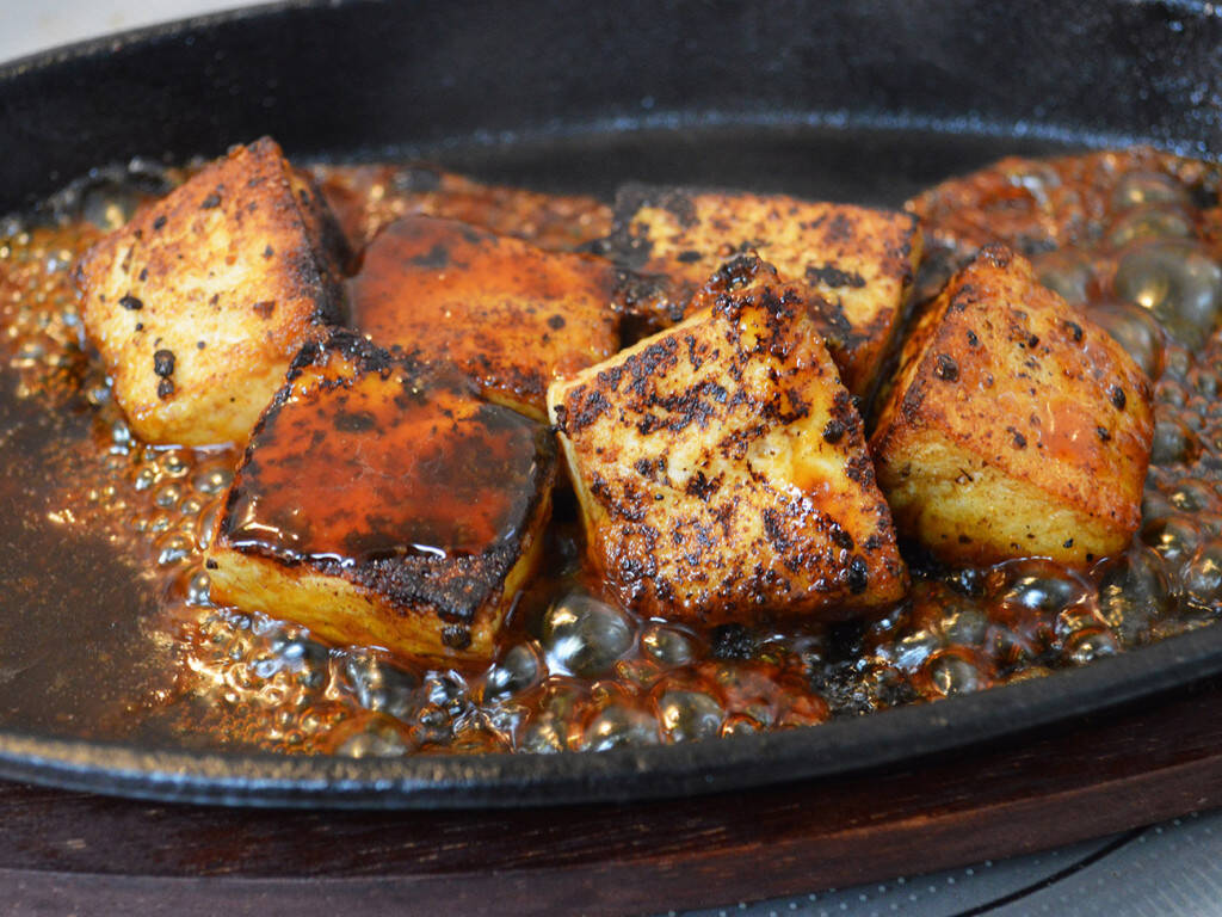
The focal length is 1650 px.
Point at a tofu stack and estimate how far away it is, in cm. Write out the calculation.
Pixel: (634, 431)
Opposite edges: (106, 365), (1148, 439)
Size in pixels = sqrt((1148 - 106)**2 + (439 - 365)**2) = 1045 px
Real size ~ 11.0 cm
Distance = focal length * real size / size in pixels = 1650 * 11.0 / 1045 = 17.4 cm
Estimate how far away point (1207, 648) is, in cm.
15.0
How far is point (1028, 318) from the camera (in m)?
0.179
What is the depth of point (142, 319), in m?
0.193
